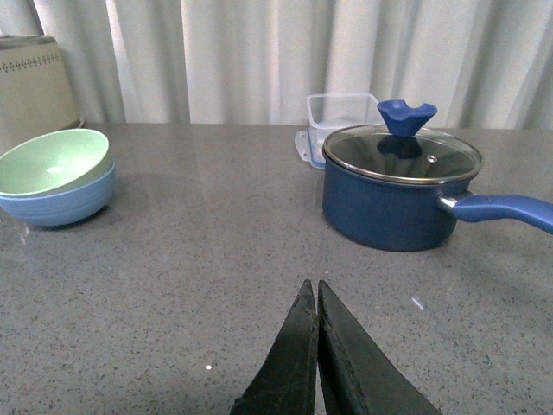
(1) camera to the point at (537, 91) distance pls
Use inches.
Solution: about 29 inches
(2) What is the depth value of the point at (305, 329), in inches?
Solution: about 3 inches
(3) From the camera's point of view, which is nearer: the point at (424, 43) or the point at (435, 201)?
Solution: the point at (435, 201)
